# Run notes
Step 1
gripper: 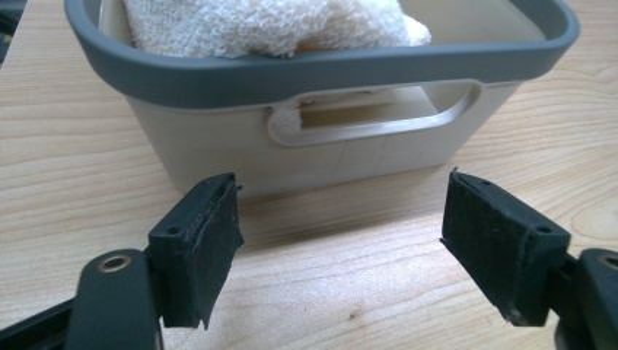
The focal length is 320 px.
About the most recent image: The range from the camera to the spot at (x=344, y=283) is 0.148m.
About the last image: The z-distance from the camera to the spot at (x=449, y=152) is 0.178m.
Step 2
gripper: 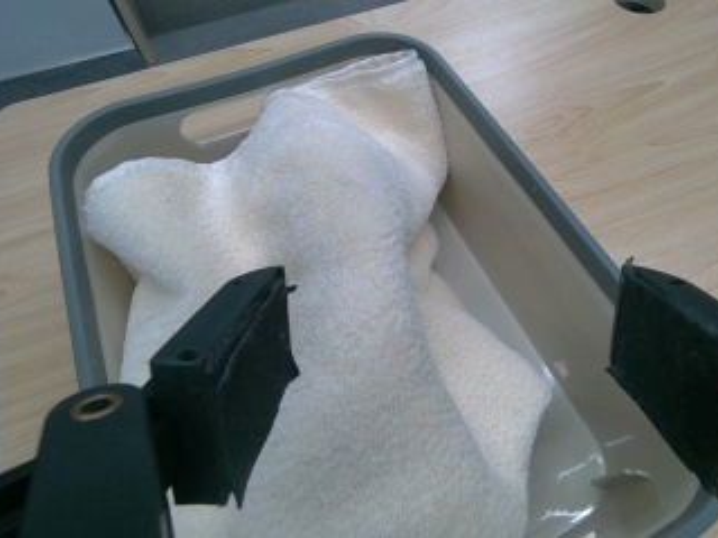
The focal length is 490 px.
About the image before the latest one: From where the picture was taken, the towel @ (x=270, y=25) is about 0.080m away.
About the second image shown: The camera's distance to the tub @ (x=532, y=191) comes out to 0.211m.
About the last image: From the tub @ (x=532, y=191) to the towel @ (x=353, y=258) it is 0.096m.
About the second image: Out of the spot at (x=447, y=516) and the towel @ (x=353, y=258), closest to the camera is the spot at (x=447, y=516).
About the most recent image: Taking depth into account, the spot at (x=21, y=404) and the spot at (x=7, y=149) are 0.200m apart.
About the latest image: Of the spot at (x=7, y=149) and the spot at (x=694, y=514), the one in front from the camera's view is the spot at (x=694, y=514).
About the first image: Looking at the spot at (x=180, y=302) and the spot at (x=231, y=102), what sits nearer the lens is the spot at (x=180, y=302).
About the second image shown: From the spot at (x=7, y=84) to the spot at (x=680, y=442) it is 1.564m.
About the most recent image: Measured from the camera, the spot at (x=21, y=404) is 0.265m away.
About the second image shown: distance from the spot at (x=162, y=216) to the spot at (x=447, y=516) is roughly 0.152m
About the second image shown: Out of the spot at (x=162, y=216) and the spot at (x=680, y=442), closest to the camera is the spot at (x=680, y=442).
